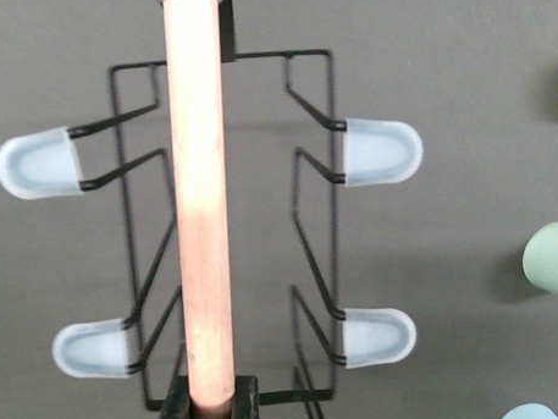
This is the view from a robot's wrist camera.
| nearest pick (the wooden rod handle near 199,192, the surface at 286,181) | the wooden rod handle near 199,192 |
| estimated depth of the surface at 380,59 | 45.0 centimeters |
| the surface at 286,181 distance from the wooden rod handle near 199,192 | 33.4 centimeters |
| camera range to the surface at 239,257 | 46.6 centimeters |
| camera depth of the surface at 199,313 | 13.2 centimeters |
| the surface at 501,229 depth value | 49.5 centimeters |
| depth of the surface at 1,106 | 41.2 centimeters |
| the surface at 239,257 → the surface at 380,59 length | 22.6 centimeters |
